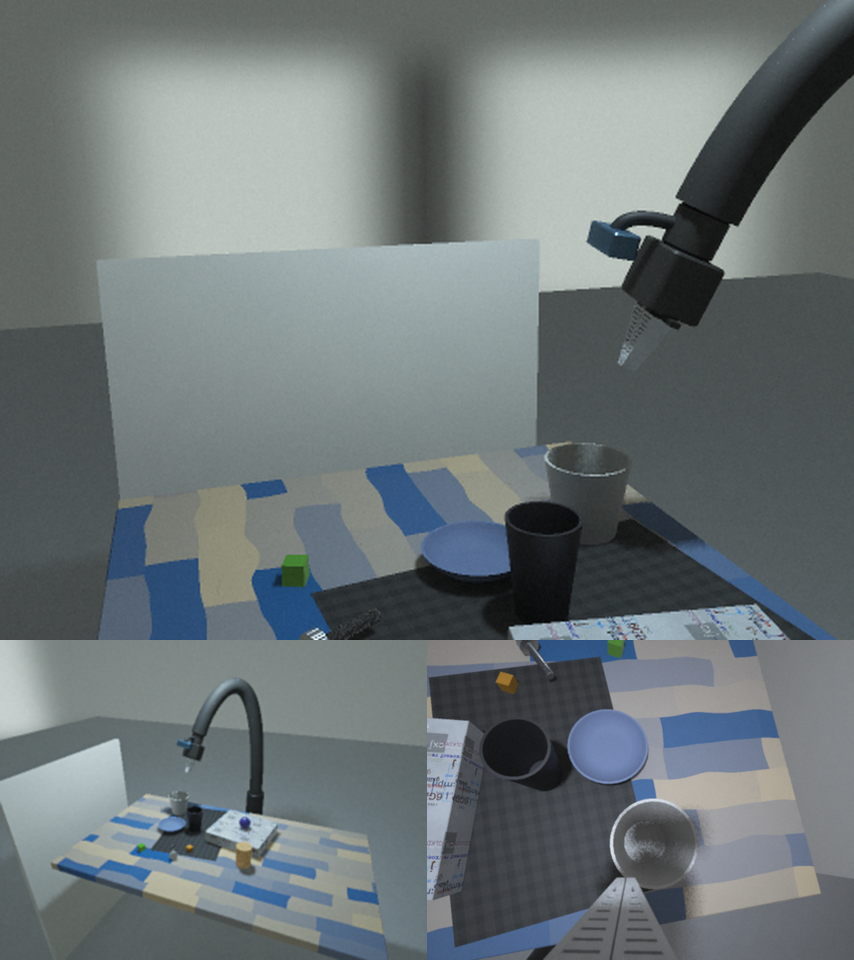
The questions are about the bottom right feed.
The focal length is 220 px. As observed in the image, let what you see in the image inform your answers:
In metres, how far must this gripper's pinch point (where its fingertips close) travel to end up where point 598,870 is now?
0.19

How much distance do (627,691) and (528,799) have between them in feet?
0.73

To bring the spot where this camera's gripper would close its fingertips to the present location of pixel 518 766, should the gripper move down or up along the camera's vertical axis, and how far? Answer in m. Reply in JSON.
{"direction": "up", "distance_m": 0.088}

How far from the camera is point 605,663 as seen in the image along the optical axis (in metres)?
0.35

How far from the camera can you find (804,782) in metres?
0.47

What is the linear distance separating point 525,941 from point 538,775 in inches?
8.05

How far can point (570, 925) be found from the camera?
0.27m

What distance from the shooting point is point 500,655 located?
13.10 inches

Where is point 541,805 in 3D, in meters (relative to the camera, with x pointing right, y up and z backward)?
(-0.135, -0.008, -0.296)

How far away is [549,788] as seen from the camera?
28.8 centimetres

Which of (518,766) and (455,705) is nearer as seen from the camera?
(518,766)

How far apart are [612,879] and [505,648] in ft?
1.26

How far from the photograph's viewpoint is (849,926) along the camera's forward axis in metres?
0.93

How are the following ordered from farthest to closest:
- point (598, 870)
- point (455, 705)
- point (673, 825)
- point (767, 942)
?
point (767, 942)
point (455, 705)
point (598, 870)
point (673, 825)

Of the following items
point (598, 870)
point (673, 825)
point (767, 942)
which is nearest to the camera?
point (673, 825)

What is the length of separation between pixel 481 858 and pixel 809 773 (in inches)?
23.92

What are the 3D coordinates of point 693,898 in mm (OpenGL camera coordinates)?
(72, -134, -294)

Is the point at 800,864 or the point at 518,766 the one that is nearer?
the point at 518,766

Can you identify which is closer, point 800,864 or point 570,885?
point 570,885

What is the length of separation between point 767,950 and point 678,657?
109.2 centimetres

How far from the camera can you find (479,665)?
326 mm

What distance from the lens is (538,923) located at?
0.27 m

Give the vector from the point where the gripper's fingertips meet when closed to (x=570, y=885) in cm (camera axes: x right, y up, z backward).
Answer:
(-8.4, -6.5, -17.4)

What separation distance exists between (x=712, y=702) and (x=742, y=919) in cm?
89.5

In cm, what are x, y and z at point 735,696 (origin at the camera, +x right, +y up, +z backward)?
(16.0, 17.5, -36.4)

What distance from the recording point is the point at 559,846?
288 mm

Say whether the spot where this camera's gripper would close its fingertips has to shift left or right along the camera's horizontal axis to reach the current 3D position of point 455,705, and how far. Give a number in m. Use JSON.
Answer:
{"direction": "left", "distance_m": 0.258}
